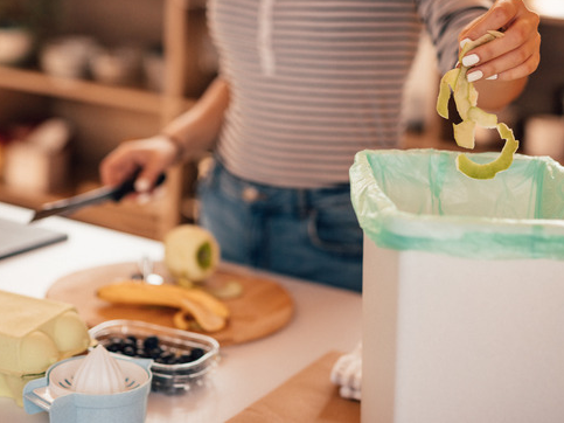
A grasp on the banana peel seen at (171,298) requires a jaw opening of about 0.04 m.
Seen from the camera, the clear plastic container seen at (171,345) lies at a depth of 1.44 m.
